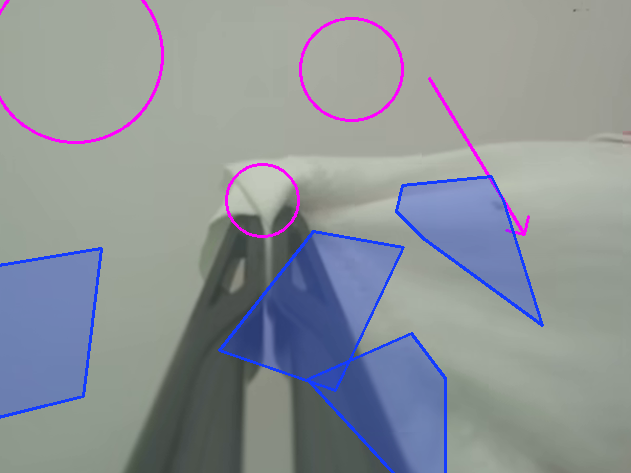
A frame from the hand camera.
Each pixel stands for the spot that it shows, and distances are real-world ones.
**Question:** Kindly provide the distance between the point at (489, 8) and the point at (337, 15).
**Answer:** 142 mm

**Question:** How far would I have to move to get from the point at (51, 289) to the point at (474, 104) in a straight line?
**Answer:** 430 mm

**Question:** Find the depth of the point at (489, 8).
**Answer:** 466 mm

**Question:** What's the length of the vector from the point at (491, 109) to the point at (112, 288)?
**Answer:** 396 mm

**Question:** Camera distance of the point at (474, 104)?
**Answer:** 486 mm

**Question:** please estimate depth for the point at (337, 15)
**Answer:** 447 mm

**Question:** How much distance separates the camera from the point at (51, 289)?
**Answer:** 463 mm

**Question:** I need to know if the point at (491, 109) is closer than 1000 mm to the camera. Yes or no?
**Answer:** Yes

